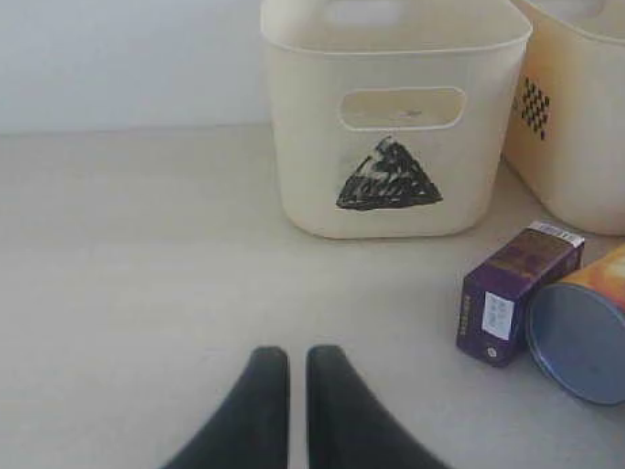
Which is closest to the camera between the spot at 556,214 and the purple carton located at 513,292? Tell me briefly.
Looks like the purple carton located at 513,292.
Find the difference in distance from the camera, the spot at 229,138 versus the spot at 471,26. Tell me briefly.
Roughly 9.7 cm farther from the camera.
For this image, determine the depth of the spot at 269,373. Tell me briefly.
About 10.5 cm from the camera.
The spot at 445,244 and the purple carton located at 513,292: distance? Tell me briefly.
Somewhere around 13.4 cm.
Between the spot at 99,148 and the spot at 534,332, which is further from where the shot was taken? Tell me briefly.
The more distant is the spot at 99,148.
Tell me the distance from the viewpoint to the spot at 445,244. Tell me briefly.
Looks like 49.0 cm.
